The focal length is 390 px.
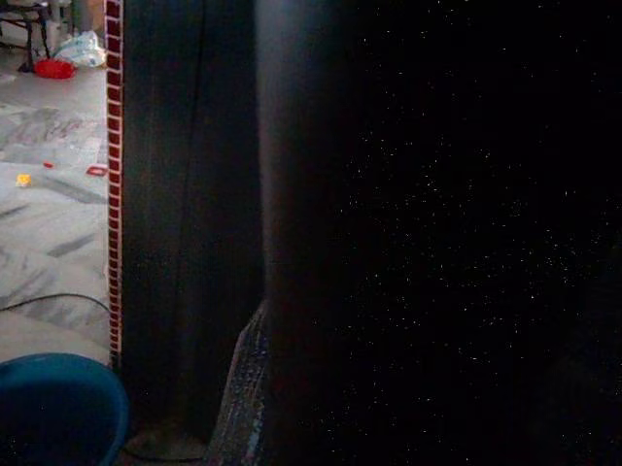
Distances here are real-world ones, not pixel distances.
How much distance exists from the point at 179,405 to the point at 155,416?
2.93 inches

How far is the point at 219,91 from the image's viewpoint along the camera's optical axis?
0.452 metres

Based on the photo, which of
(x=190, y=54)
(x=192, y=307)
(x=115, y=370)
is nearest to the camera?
(x=190, y=54)

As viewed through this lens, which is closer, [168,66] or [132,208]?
[168,66]

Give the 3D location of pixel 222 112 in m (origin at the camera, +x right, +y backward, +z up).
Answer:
(-0.102, -0.464, 0.140)

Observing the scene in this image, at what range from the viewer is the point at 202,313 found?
646 millimetres

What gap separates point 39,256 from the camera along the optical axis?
119.9cm

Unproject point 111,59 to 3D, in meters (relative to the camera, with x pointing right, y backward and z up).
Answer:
(-0.227, -0.452, 0.197)

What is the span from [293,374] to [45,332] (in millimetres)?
1158

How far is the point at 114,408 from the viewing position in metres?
0.669

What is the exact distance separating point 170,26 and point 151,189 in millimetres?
215

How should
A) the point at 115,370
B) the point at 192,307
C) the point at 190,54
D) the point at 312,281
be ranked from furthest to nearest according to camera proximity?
the point at 115,370 > the point at 192,307 > the point at 190,54 > the point at 312,281

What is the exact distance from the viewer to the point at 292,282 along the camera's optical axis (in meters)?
0.084

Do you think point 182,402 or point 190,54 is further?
point 182,402

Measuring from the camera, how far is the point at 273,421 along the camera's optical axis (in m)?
0.070

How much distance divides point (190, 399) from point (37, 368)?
272 mm

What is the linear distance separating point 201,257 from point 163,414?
0.448m

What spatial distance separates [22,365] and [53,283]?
0.519m

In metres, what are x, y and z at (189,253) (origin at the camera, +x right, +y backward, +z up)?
(-0.179, -0.589, -0.033)

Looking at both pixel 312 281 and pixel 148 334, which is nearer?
pixel 312 281

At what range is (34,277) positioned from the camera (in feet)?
3.712

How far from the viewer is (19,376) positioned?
675 millimetres

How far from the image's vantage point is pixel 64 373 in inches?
27.40
